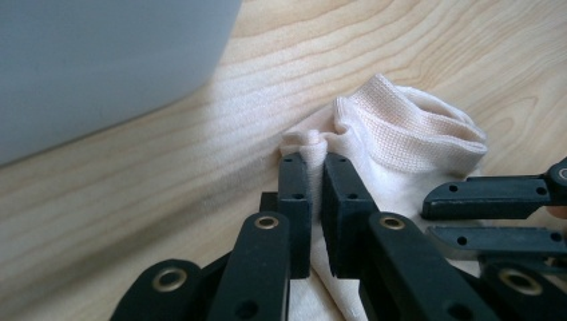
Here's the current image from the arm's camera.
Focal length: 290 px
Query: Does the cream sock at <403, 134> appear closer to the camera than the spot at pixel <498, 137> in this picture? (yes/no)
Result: yes
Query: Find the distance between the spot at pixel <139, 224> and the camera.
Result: around 9.4cm
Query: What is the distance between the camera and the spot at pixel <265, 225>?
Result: around 7.1cm
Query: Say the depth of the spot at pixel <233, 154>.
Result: around 11.4cm
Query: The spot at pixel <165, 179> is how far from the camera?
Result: around 10.2cm
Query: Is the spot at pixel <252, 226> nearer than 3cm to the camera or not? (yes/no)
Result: no
